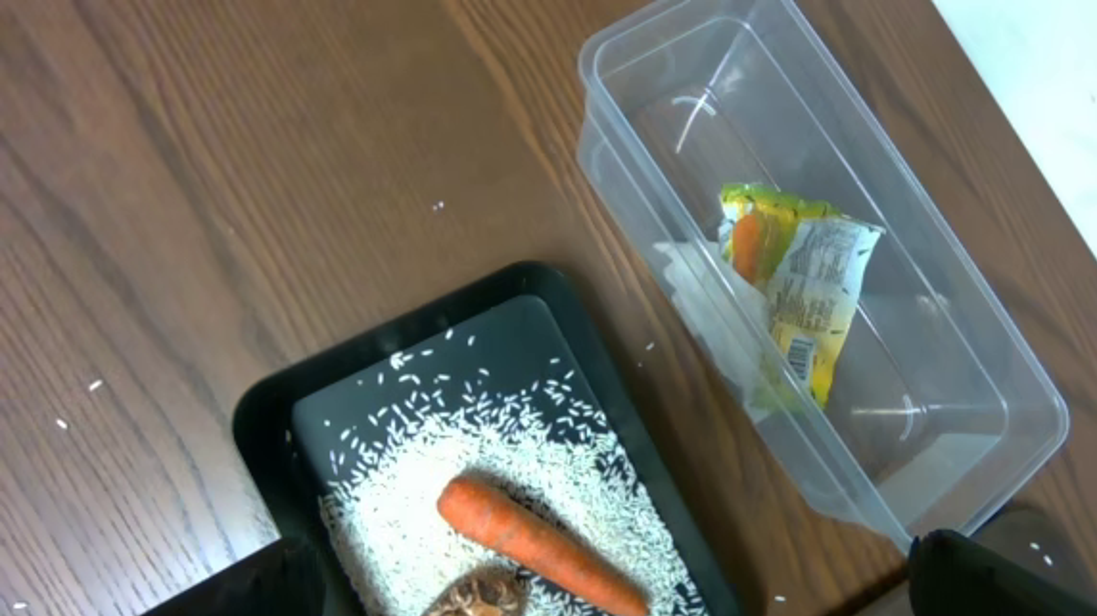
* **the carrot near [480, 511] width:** 24 millimetres
